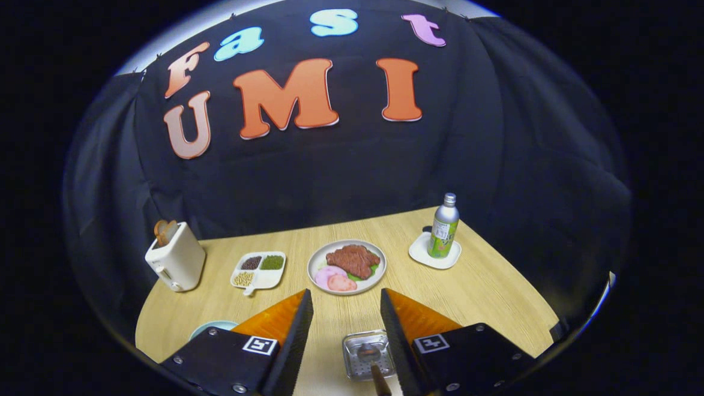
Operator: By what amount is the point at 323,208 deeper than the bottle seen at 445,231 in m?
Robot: 0.313
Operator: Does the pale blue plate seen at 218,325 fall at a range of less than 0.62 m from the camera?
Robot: yes
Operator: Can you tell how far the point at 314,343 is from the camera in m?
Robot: 0.279
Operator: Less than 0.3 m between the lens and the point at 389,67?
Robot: no
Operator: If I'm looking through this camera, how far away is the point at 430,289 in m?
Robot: 0.397
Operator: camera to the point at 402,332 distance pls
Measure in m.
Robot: 0.073
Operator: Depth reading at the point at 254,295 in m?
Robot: 0.414
